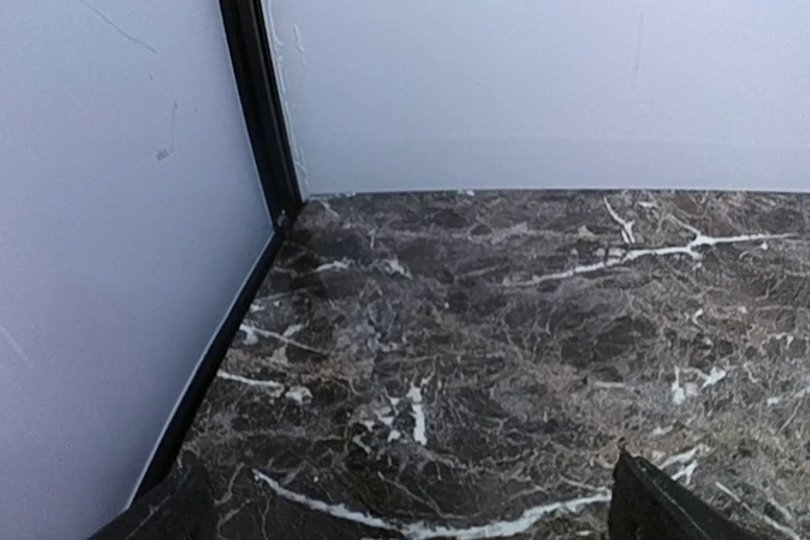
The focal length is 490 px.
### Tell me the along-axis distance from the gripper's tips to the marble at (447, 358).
16.8 centimetres

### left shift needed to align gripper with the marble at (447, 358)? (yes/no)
no

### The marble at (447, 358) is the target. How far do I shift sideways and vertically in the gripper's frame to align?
2.3 centimetres right and 9.3 centimetres down

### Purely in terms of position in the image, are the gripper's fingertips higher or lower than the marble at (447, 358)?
lower

